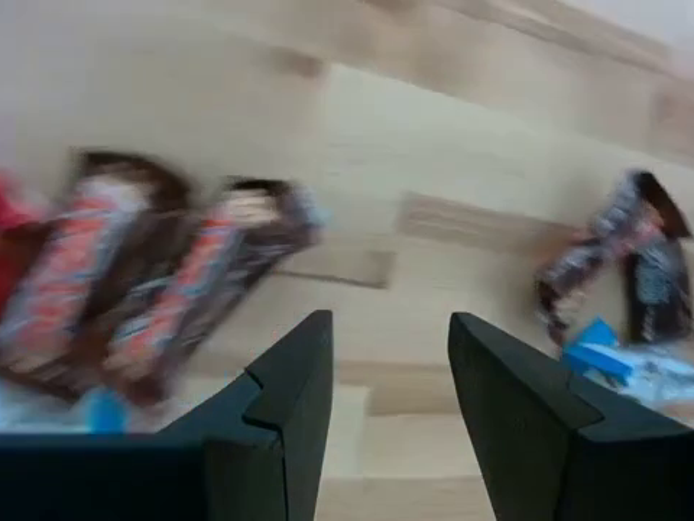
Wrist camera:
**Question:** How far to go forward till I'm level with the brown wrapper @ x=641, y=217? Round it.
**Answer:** 0.11 metres.

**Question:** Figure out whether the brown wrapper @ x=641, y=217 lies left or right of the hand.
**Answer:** Right.

